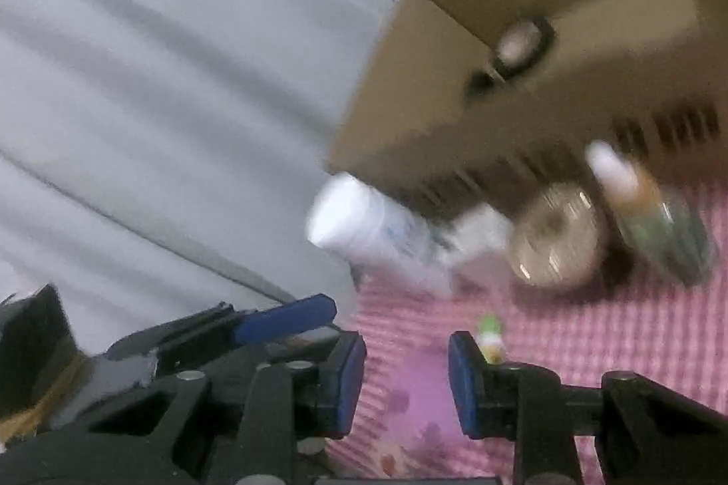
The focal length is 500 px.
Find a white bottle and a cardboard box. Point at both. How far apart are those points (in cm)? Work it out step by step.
White bottle: at (352, 219), depth ≈ 30.3 cm
Cardboard box: at (689, 54), depth ≈ 14.4 cm
Offset in the image plane ≈ 14.2 cm
Depth offset = 30.3 - 14.4 = 15.9 cm
Total distance = sqrt(offset in the image plane^2 + depth offset^2) = sqrt(14.2^2 + 15.9^2) = 21.3 cm
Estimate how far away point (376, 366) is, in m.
0.38
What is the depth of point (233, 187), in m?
1.15
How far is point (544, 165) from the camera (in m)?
0.24
